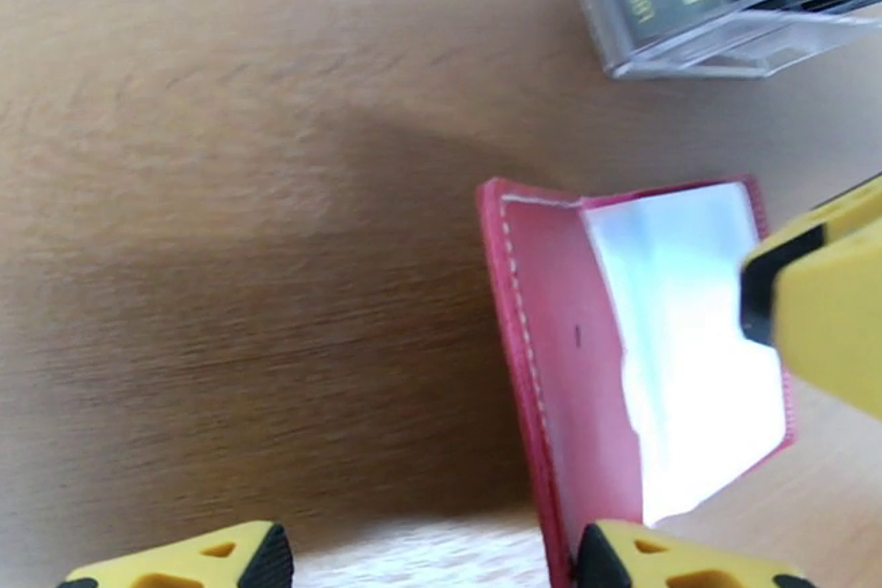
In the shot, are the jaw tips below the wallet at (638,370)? yes
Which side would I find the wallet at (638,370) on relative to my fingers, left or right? right
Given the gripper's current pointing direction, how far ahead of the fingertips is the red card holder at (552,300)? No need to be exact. ~3 cm
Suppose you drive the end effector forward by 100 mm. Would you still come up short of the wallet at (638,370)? no
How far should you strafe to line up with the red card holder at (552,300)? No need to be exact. 2 cm right
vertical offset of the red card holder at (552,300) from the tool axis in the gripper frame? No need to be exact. 3 cm up
